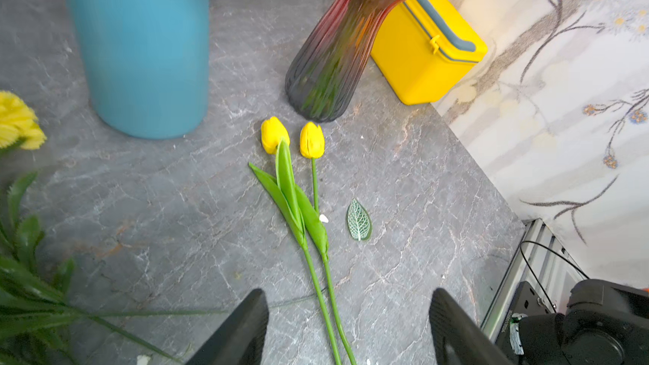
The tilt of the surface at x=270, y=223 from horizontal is 0 degrees.
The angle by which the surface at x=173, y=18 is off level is 83 degrees.
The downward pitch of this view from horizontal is 52 degrees.
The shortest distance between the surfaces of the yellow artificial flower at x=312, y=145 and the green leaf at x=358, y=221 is 2.8 inches.
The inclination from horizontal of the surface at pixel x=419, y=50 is 86 degrees.
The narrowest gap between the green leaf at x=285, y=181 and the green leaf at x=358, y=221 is 2.8 inches.
